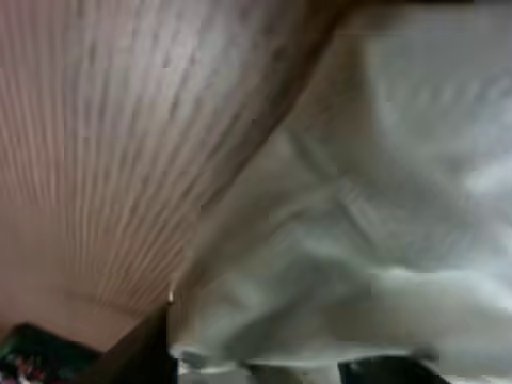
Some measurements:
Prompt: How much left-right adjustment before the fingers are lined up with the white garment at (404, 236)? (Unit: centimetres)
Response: right 2.4

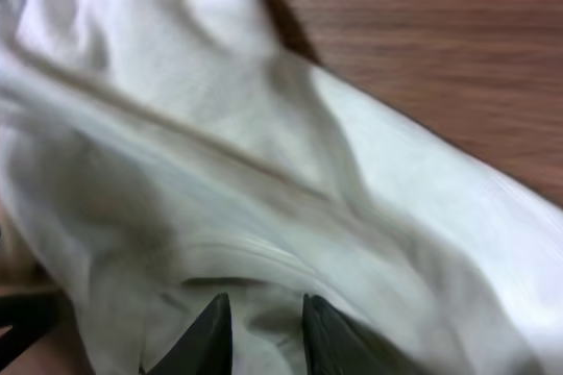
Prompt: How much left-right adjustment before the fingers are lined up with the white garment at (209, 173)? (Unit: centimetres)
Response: left 2.2

